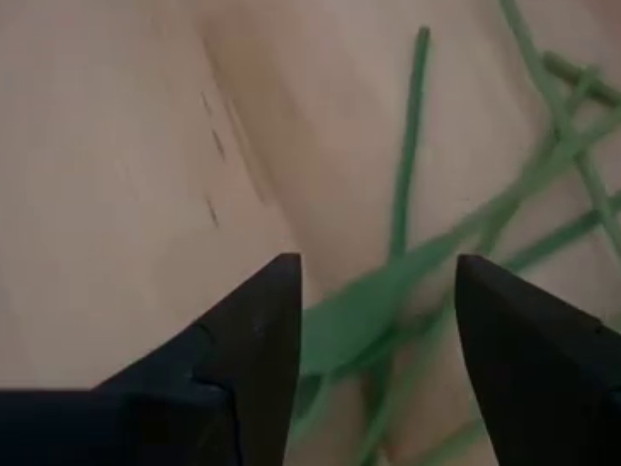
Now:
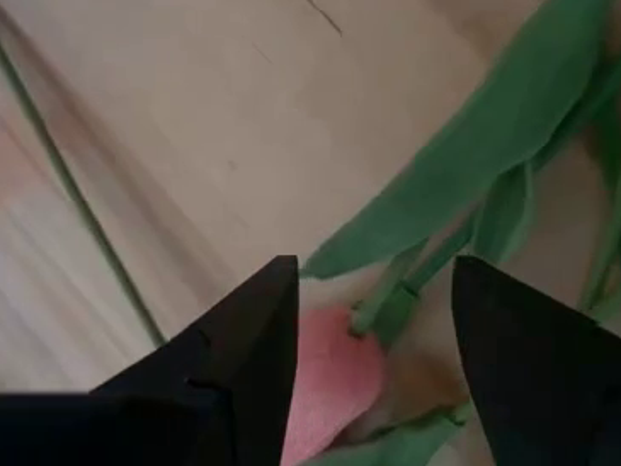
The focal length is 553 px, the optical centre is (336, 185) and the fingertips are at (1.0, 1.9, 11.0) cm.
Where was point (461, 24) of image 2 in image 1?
[310, 262]
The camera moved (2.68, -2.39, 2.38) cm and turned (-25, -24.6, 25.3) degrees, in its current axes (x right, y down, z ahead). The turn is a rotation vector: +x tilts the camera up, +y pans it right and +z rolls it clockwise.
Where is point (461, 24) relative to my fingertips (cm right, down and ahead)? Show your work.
Same point in image 1: (310, 262)
Lens distortion: small
Without the rotation = (310, 262) rotated by (25, 24.6, -25.3) degrees = (540, -38)
Disparity in x = 540 - 461 = 79 px
Pixels from centre = 540 - 336 = 204 px
Depth = (focal length * move right - pixels from centre * move ahead) / disparity = (553 * 2.68 - 204 * 2.38) / 79 = (1482.04 - 485.52) / 79 = 996.52 / 79 = 12.6 cm
Right of the camera = (x - centre x) * depth / focal length = (461 - 336) * 12.6 / 553 = 2.8 cm
Down from the camera = (y - centre y) * depth / focal length = (24 - 185) * 12.6 / 553 = -3.7 cm
Offset = (right, down, depth) - fingertips = (2.8, -3.7, 12.6) - (1.0, 1.9, 11.0) = (1.8, -5.6, 1.6) cm
Between the fingers? no
